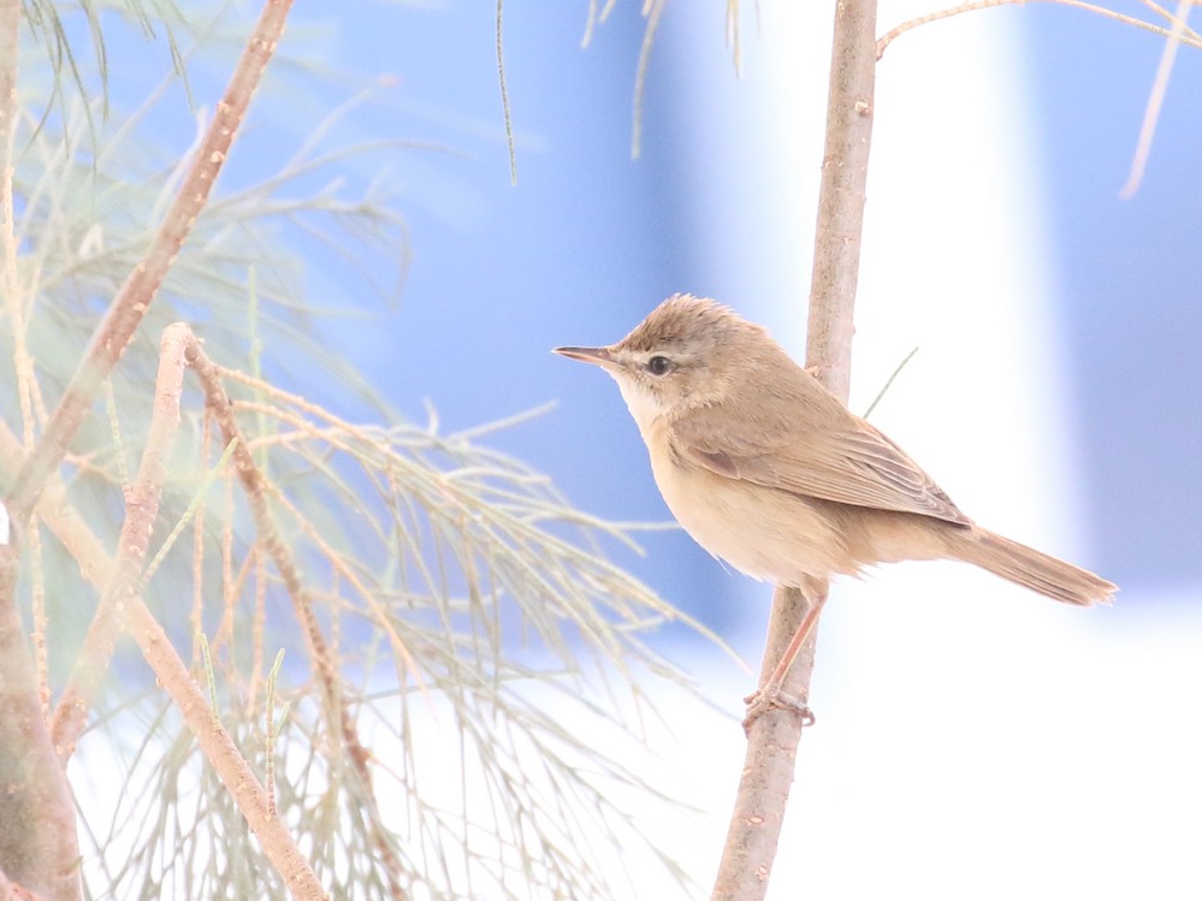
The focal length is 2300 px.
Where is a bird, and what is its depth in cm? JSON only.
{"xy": [792, 472], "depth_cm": 50.9}
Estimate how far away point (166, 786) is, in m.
0.41
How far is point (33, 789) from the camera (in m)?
0.32
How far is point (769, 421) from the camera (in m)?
0.51
